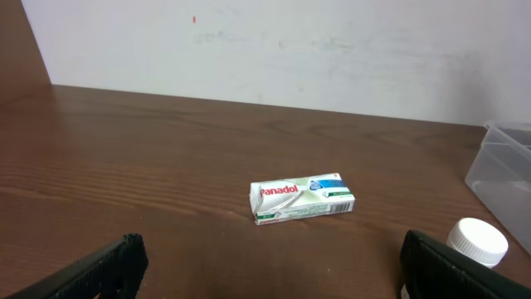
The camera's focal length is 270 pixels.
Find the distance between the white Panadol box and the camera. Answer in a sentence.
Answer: The white Panadol box lies at roughly 317 mm from the camera.
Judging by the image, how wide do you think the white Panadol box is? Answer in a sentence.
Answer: In reality, the white Panadol box is 49 mm wide.
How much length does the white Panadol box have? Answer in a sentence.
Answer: The actual length of the white Panadol box is close to 122 mm.
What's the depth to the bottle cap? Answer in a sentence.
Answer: The bottle cap lies at roughly 176 mm from the camera.
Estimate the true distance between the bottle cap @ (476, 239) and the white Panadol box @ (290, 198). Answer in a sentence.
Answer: The distance separating the bottle cap @ (476, 239) and the white Panadol box @ (290, 198) is roughly 180 mm.
